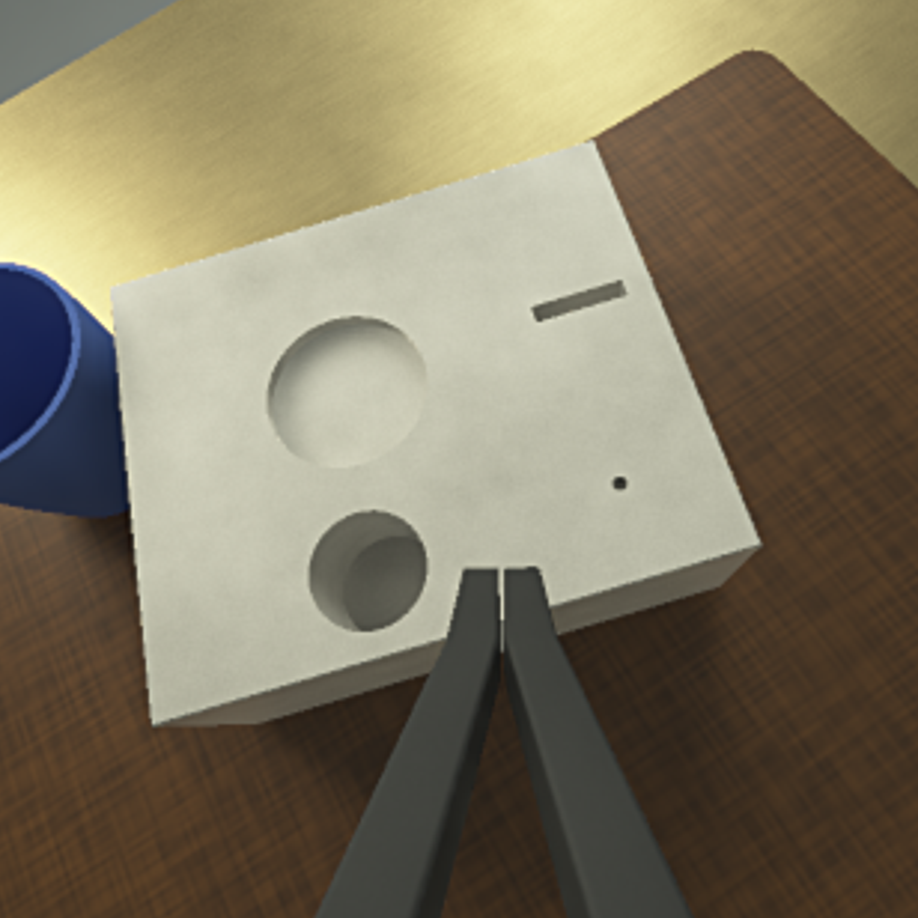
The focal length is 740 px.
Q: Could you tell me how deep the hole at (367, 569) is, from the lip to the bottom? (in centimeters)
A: about 3.3 centimeters
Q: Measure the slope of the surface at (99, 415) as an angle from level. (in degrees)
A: about 86°
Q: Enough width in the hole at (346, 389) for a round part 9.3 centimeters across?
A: nope
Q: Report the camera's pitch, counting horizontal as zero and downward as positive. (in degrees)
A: about 69°
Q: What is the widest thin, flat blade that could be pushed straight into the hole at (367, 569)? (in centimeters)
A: about 3.5 centimeters
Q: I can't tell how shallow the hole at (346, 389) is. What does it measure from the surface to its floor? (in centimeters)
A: about 0.5 centimeters
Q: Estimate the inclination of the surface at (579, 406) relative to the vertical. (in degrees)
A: about 90°
